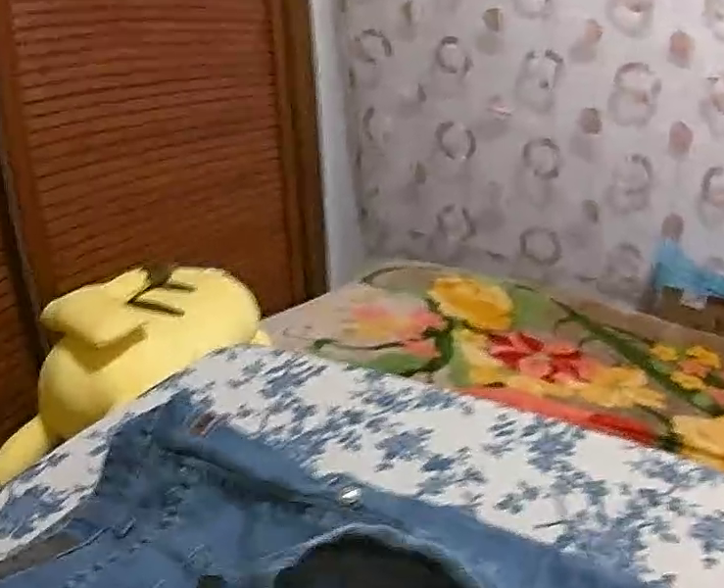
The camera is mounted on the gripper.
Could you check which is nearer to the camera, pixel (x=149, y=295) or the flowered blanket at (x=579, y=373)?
pixel (x=149, y=295)
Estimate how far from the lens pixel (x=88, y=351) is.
around 26.8 inches
